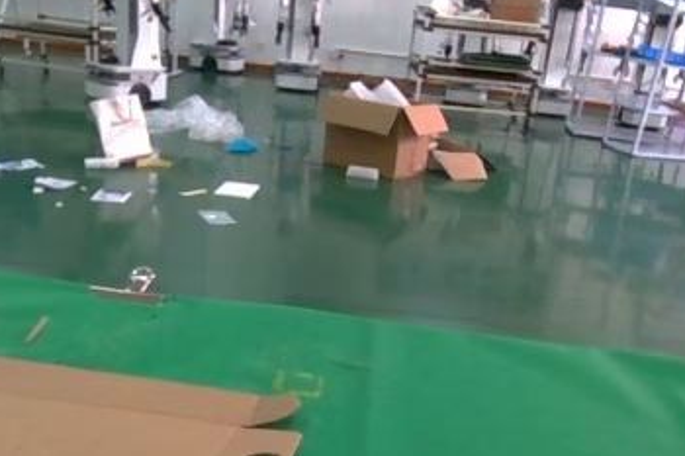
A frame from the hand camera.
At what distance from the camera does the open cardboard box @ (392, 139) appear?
Roughly 410.6 cm.
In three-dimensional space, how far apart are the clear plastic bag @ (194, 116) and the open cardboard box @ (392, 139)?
Roughly 134.7 cm.
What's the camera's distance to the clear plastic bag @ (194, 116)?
Roughly 470.4 cm.
